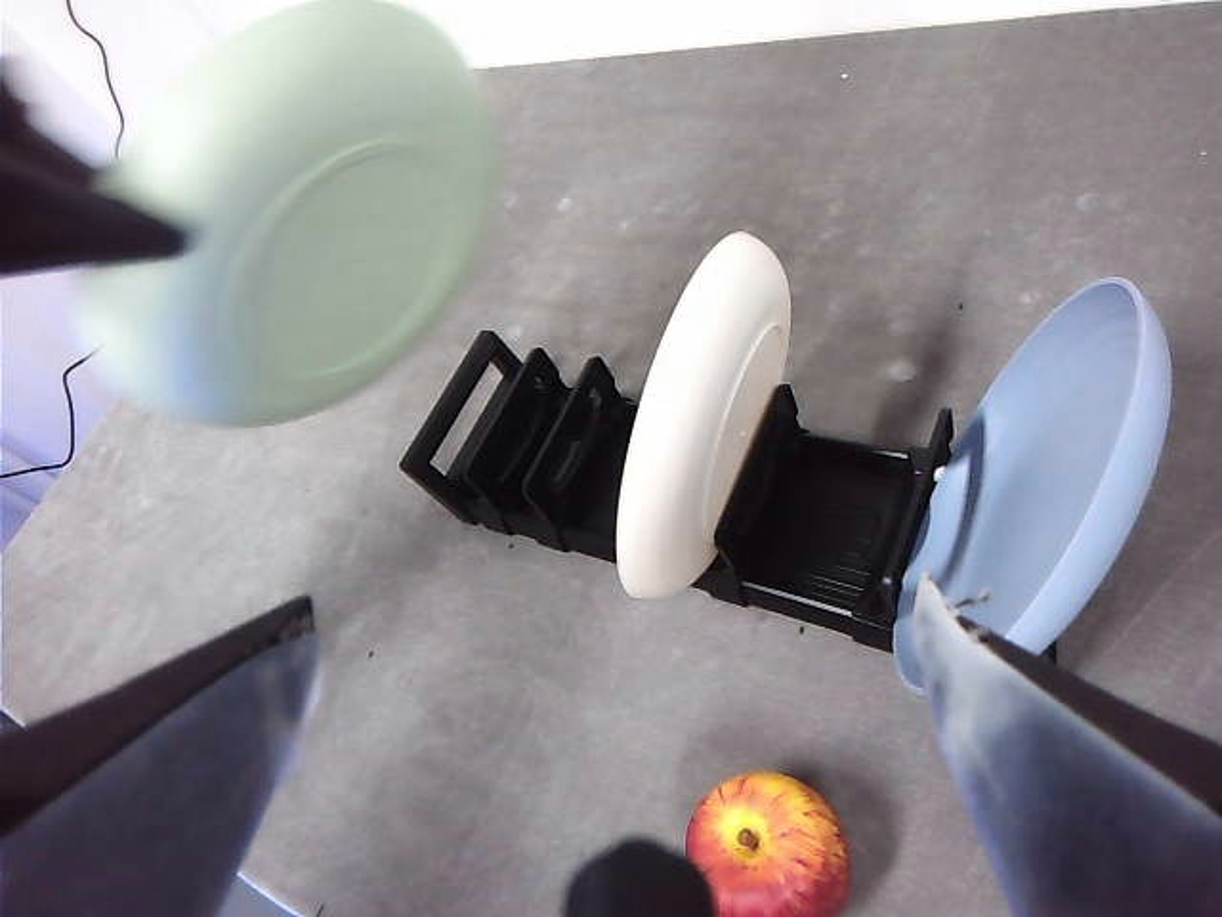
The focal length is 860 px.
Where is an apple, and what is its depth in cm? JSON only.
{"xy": [766, 841], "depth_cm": 38.2}
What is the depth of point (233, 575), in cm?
69.4
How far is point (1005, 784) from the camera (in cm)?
10.8
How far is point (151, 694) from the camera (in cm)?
9.4
